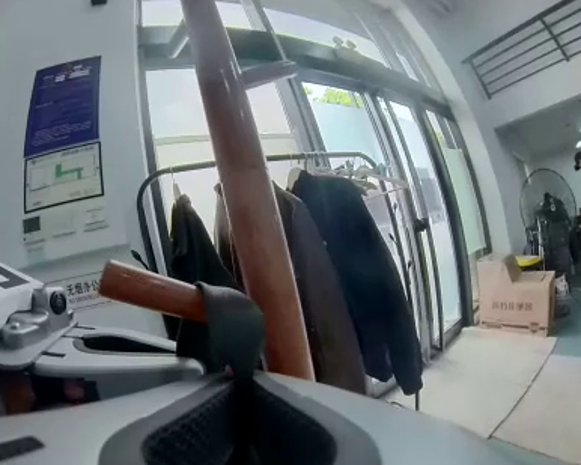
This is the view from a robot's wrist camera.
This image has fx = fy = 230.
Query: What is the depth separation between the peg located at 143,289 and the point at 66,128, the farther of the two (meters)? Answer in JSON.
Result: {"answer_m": 0.450}
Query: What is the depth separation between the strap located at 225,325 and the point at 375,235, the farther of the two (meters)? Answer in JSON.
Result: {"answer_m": 0.547}
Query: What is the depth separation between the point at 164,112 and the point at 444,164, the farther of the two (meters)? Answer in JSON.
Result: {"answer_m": 1.153}
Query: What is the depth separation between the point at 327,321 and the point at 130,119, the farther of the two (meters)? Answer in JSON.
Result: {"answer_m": 0.100}
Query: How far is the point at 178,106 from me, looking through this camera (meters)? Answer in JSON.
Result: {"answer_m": 1.127}
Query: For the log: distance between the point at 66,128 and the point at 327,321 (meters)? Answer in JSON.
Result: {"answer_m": 1.068}
